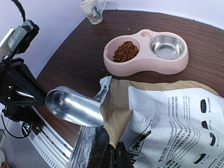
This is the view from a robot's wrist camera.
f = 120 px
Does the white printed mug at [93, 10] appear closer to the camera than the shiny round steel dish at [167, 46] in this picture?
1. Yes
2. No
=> 2. No
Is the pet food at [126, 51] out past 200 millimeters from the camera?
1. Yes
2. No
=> 1. Yes
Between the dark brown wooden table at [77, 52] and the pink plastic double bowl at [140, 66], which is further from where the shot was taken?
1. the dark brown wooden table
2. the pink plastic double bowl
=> 1. the dark brown wooden table
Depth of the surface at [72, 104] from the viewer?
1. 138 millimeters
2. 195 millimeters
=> 2. 195 millimeters
